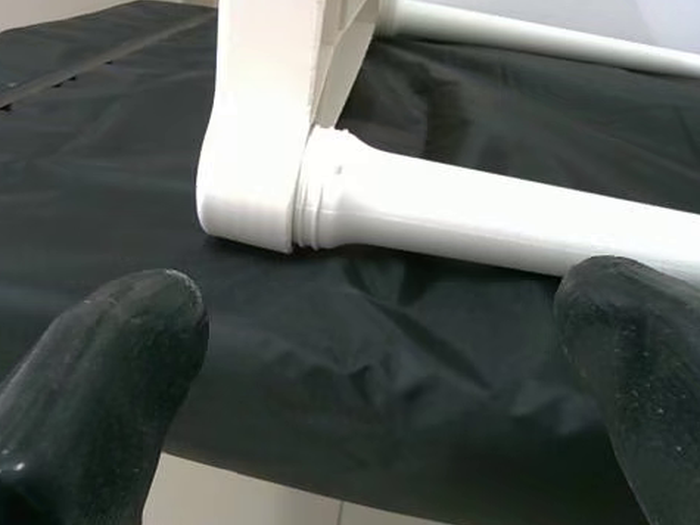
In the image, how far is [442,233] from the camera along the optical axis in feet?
0.69

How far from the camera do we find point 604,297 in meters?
0.09

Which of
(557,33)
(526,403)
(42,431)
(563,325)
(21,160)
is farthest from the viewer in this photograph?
(557,33)

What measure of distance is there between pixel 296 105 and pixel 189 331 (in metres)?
0.12

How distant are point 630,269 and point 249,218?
0.14 m

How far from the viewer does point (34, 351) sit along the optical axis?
0.07 meters

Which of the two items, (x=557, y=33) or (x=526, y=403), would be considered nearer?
(x=526, y=403)

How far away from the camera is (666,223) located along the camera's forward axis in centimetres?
19.4

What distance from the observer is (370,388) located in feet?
0.58

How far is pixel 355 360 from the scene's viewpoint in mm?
178

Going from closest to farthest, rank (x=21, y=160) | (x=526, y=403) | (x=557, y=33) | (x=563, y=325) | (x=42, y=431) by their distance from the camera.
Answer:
(x=42, y=431) → (x=563, y=325) → (x=526, y=403) → (x=21, y=160) → (x=557, y=33)

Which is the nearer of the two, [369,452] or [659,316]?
[659,316]

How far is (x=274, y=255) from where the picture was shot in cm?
21.6

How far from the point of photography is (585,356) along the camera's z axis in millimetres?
95

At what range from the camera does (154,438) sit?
0.264ft

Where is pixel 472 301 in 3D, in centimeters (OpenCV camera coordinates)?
(4.2, 1.3, 20.6)

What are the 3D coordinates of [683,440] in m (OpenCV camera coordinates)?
(0.039, 0.021, 0.071)

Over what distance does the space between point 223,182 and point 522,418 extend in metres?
0.12

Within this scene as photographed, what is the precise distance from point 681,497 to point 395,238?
14.7 cm

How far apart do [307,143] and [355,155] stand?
1.8 centimetres

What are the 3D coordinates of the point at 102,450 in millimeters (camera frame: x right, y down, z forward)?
(-27, 21, 65)

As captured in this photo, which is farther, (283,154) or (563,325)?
(283,154)

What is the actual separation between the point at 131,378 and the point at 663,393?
65 millimetres
